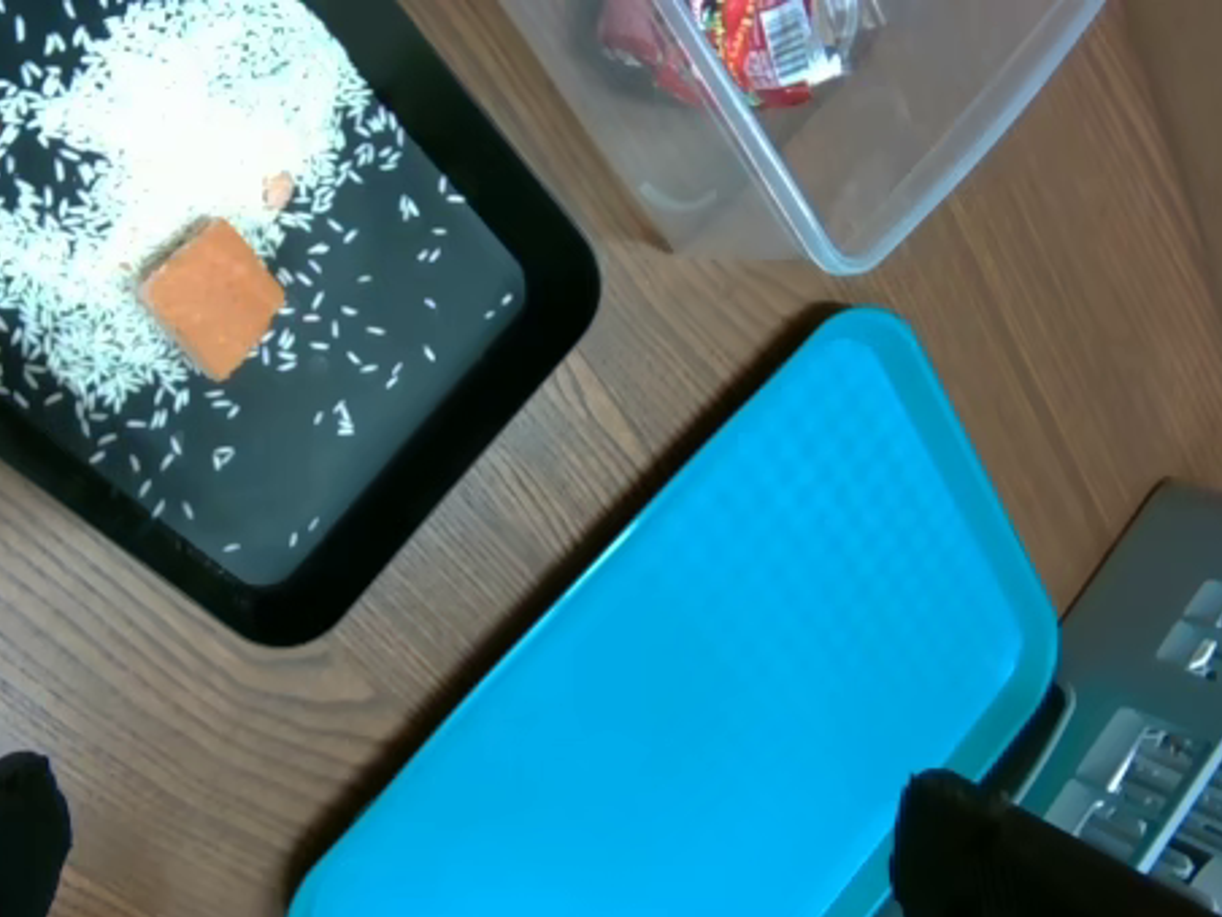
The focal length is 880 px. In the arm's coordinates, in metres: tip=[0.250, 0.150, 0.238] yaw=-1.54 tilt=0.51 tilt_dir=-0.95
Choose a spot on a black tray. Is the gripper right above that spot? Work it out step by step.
Black tray: pixel (325, 490)
Spot straight below the gripper: (191, 469)
Error right in the image ~ 0.049 m
Error up in the image ~ -0.012 m
Image right, in the arm's axes = (cos(yaw), sin(yaw)) = (cos(-1.54), sin(-1.54)) = (0.031, -1.000)
Image up, in the arm's axes = (-sin(yaw), cos(yaw)) = (1.000, 0.031)
Move = error right * image right + error up * image up = 0.049 * (0.031, -1.000) + (-0.012) * (1.000, 0.031) = (-0.010, -0.049) m
Goal = tip + move = (0.250, 0.150) + (-0.010, -0.049) = (0.240, 0.101) m
Distance to move = sqrt((-0.010)**2 + (-0.049)**2) = 0.050 m
Lined up (within 0.02 m)? 0.050 >= 0.02, so no
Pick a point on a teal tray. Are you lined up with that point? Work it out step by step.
Teal tray: pixel (793, 650)
Spot straight below the gripper: (191, 469)
Error right in the image ~ 0.291 m
Error up in the image ~ -0.113 m
Image right, in the arm's axes = (cos(yaw), sin(yaw)) = (cos(-1.54), sin(-1.54)) = (0.031, -1.000)
Image up, in the arm's axes = (-sin(yaw), cos(yaw)) = (1.000, 0.031)
Move = error right * image right + error up * image up = 0.291 * (0.031, -1.000) + (-0.113) * (1.000, 0.031) = (-0.104, -0.295) m
Goal = tip + move = (0.250, 0.150) + (-0.104, -0.295) = (0.146, -0.145) m
Distance to move = sqrt((-0.104)**2 + (-0.295)**2) = 0.313 m
Lined up (within 0.02 m)? 0.313 >= 0.02, so no
